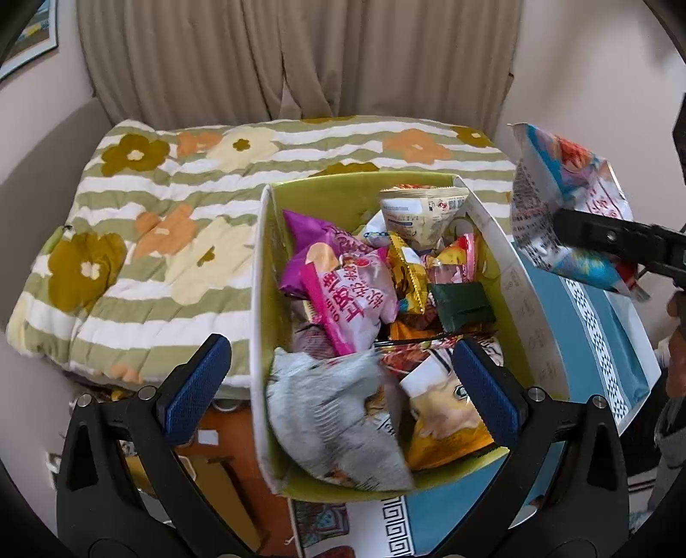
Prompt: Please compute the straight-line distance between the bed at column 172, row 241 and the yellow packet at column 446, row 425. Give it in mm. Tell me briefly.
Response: approx 735 millimetres

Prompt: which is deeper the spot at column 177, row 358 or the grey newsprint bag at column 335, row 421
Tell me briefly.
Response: The spot at column 177, row 358 lies farther out.

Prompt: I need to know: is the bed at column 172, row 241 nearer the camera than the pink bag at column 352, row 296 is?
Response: No.

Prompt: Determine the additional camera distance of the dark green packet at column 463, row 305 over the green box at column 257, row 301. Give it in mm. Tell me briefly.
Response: It's 44 millimetres deeper.

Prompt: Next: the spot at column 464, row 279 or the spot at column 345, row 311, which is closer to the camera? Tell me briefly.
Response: That's the spot at column 345, row 311.

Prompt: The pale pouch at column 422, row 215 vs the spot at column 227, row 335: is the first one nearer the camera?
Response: Yes.

